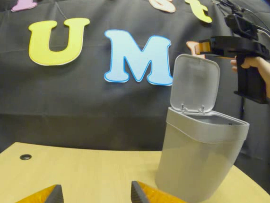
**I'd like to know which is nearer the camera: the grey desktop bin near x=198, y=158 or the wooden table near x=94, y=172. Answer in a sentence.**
Pretty sure it's the grey desktop bin.

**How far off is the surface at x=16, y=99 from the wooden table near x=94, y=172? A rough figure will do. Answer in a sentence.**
That's roughly 0.58 m.

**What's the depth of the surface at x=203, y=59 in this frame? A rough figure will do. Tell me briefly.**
0.49 m or so.

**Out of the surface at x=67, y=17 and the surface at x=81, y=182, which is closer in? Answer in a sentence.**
I'd say the surface at x=81, y=182.

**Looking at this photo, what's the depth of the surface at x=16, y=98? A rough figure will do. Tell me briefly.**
Maybe 0.60 m.

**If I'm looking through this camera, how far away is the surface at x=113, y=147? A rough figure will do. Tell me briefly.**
About 0.77 m from the camera.

